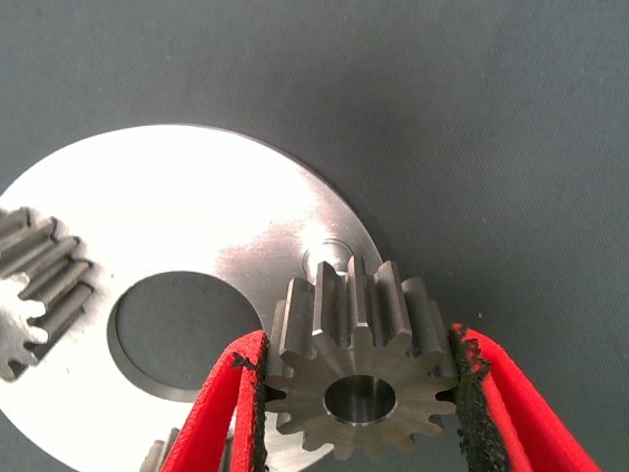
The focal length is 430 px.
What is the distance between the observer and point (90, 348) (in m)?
0.142

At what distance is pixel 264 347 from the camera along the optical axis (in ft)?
0.289

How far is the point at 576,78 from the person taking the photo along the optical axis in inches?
5.20

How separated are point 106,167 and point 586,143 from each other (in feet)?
0.498

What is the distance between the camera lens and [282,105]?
12.7 centimetres

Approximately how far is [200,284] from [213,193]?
0.033 m

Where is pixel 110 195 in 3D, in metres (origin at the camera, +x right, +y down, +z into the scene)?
(-0.060, -0.012, 0.126)

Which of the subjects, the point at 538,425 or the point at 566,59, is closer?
the point at 538,425

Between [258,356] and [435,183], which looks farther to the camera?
[435,183]

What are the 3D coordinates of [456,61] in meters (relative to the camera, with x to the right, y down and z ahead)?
(0.043, -0.053, 0.127)

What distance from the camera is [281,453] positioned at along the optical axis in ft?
0.478

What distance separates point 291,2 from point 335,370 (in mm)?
100

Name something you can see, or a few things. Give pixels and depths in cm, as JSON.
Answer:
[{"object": "smaller gear", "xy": [357, 372], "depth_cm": 8.4}]

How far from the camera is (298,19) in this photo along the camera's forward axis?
0.121 m

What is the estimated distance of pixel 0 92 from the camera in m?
0.120

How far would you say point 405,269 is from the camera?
5.73 inches

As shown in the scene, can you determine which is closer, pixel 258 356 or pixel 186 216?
pixel 258 356

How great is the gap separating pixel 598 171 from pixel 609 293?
0.048m
